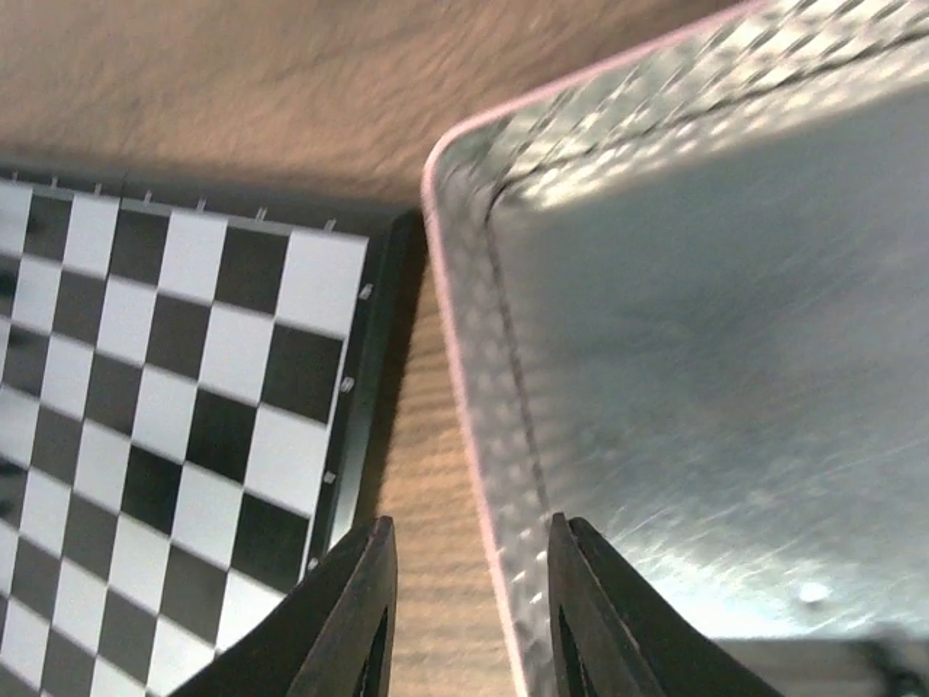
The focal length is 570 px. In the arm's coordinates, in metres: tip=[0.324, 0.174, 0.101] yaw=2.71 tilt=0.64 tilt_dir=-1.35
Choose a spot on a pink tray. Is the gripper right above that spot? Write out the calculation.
Pink tray: pixel (468, 363)
Going straight down, the gripper lands at: (585, 477)
Error right in the image ≈ -0.019 m
Error up in the image ≈ 0.033 m
Image right, in the arm's axes = (cos(yaw), sin(yaw)) = (cos(2.71), sin(2.71)) = (-0.908, 0.418)
Image up, in the arm's axes = (-sin(yaw), cos(yaw)) = (-0.418, -0.908)
Move = error right × image right + error up × image up = -0.019 × (-0.908, 0.418) + 0.033 × (-0.418, -0.908) = (0.003, -0.038) m
New position = tip + move = (0.324, 0.174) + (0.003, -0.038) = (0.327, 0.136) m
Length of the move = √(0.003² + (-0.038)²) = 0.038 m
Lined up (within 0.02 m)? 0.038 ≥ 0.02, so no
